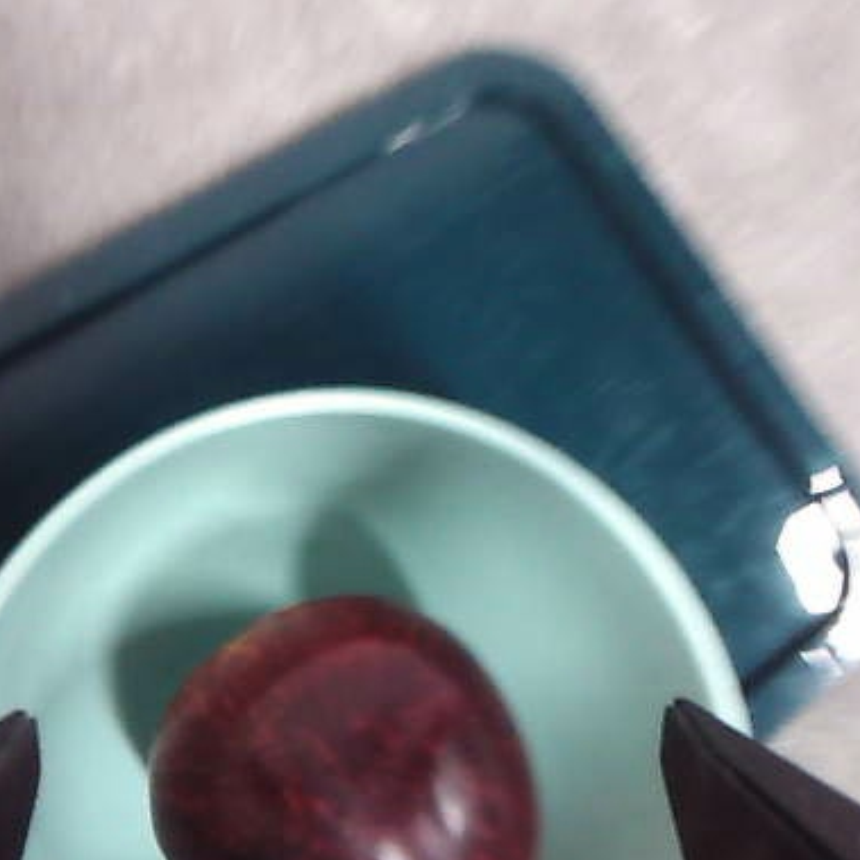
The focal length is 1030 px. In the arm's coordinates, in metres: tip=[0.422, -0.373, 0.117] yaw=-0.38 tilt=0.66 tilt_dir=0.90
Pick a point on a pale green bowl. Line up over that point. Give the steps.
Pale green bowl: at (271, 502)
Spot straight below the gripper: (324, 741)
Gap right in the picture ~ -0.003 m
Gap up in the picture ~ 0.045 m
Picture right, in the arm's axes = (cos(yaw), sin(yaw)) = (cos(-0.38), sin(-0.38)) = (0.929, -0.371)
Picture up, in the arm's axes = (-sin(yaw), cos(yaw)) = (0.371, 0.929)
Move = gap right * picture right + gap up * picture up = -0.003 * (0.929, -0.371) + 0.045 * (0.371, 0.929) = (0.014, 0.043) m
New position = tip + move = (0.422, -0.373) + (0.014, 0.043) = (0.436, -0.330) m
Distance to move = sqrt(0.014**2 + 0.043**2) = 0.045 m
Lined up already (within 0.02 m)? 0.045 >= 0.02, so no
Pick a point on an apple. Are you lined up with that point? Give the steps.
Apple: at (346, 820)
Spot straight below the gripper: (324, 741)
Gap right in the picture ~ 0.003 m
Gap up in the picture ~ -0.011 m
Picture right, in the arm's axes = (cos(yaw), sin(yaw)) = (cos(-0.38), sin(-0.38)) = (0.929, -0.371)
Picture up, in the arm's axes = (-sin(yaw), cos(yaw)) = (0.371, 0.929)
Move = gap right * picture right + gap up * picture up = 0.003 * (0.929, -0.371) + (-0.011) * (0.371, 0.929) = (-0.001, -0.011) m
New position = tip + move = (0.422, -0.373) + (-0.001, -0.011) = (0.421, -0.384) m
Distance to move = sqrt((-0.001)**2 + (-0.011)**2) = 0.011 m
Lined up (within 0.02 m)? 0.011 < 0.02, so yes
